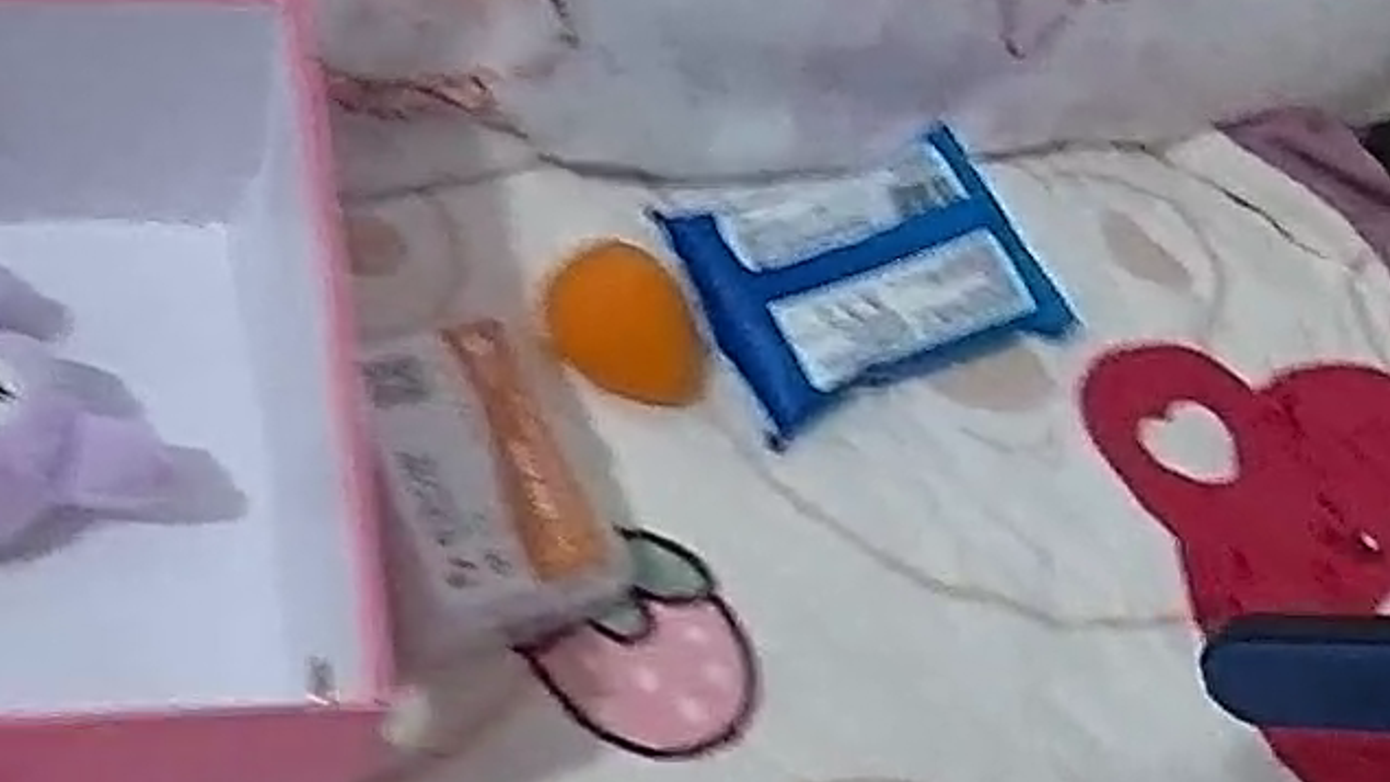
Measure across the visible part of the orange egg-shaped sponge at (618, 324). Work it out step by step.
True size ~ 5.2 cm
Endpoints: (584, 248), (655, 406)
Apparent size = sqrt((655 - 584)**2 + (406 - 248)**2) = 173 px
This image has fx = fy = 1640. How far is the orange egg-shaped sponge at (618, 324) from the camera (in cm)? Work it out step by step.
Depth = focal length * true size / apparent size = 1640 * 5.2 / 173 = 49.3 cm
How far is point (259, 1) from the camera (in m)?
0.407
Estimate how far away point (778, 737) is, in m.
0.448
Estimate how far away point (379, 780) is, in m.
0.418
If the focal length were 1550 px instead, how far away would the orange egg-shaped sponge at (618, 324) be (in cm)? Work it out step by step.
Depth = focal length * true size / apparent size = 1550 * 5.2 / 173 = 46.6 cm
